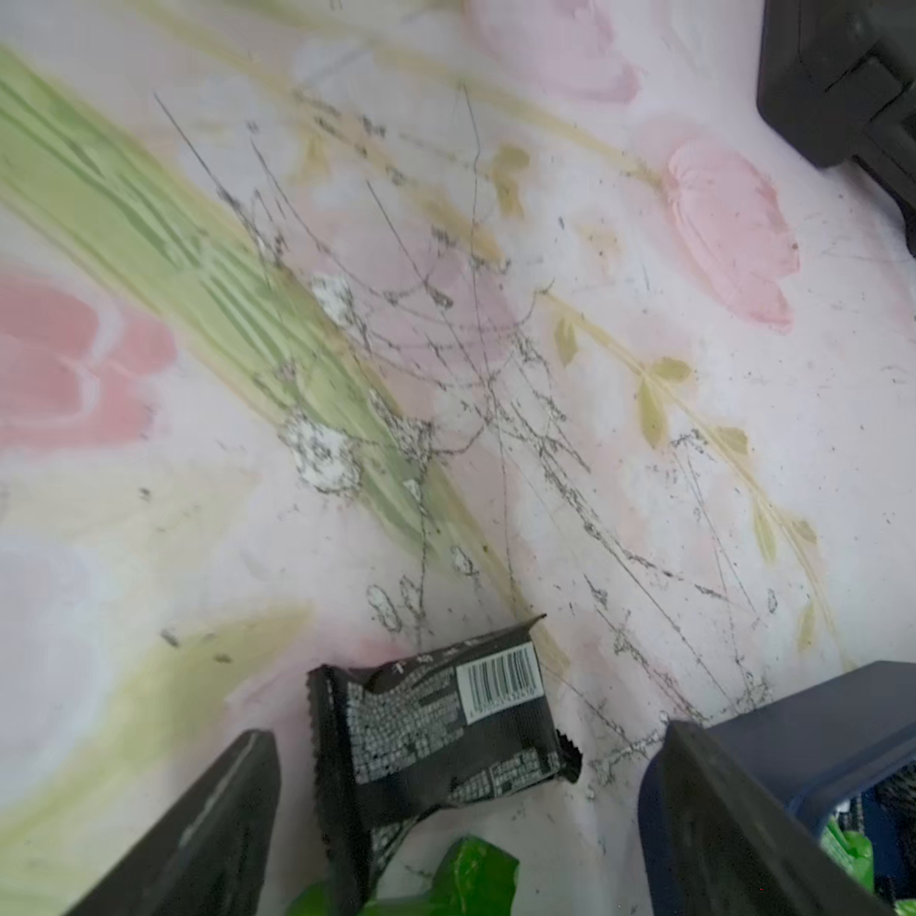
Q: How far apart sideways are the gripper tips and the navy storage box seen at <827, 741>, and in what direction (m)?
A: Right 0.119 meters
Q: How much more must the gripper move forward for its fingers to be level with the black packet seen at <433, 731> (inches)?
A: Around 1.2 inches
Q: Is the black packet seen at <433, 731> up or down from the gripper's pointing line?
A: Down
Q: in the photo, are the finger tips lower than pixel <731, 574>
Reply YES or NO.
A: YES
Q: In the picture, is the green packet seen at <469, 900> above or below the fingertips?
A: Below
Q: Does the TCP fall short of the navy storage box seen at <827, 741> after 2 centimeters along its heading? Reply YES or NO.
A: YES
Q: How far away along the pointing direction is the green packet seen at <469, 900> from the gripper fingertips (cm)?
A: Around 1.4 centimeters
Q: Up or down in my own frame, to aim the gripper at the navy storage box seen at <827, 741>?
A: Down
